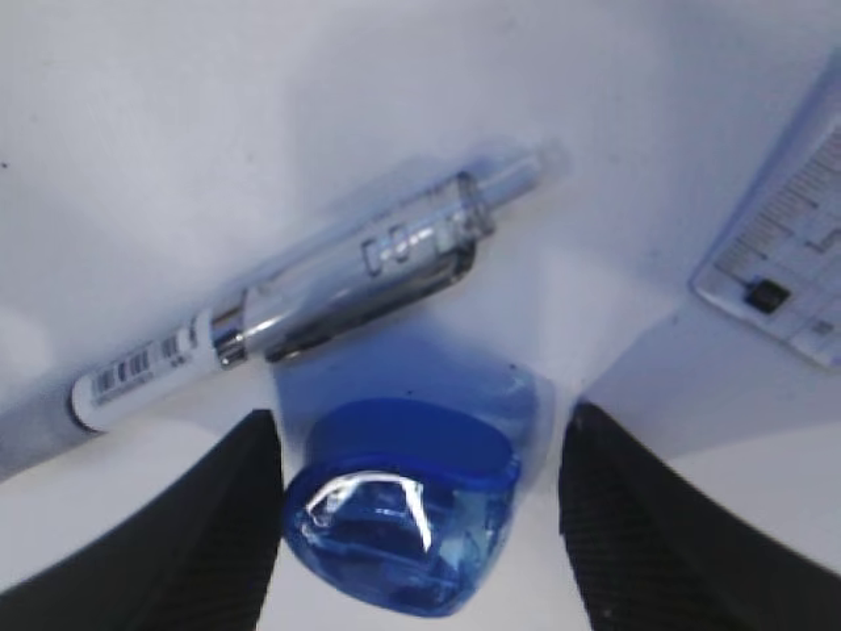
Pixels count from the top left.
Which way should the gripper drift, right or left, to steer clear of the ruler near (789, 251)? left
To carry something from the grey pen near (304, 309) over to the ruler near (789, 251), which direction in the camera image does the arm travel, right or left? right
